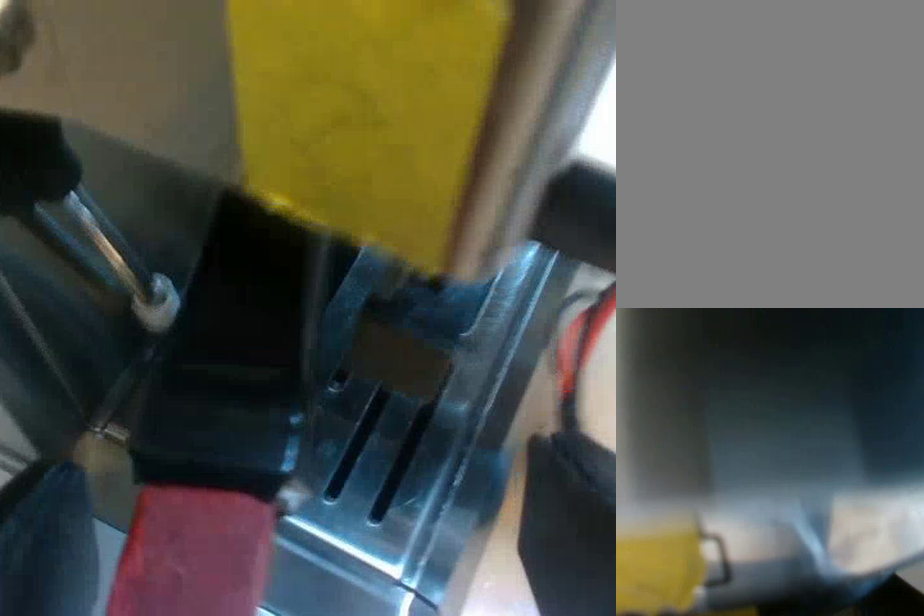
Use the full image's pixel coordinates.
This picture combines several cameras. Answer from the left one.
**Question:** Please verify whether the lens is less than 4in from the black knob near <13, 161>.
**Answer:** nope

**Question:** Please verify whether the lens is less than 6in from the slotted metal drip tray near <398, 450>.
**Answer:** nope

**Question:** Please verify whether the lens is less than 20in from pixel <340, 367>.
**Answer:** yep

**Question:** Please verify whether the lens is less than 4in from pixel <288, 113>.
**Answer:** yep

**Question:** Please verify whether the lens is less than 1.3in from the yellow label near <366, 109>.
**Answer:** nope

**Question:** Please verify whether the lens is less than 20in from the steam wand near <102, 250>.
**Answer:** yep

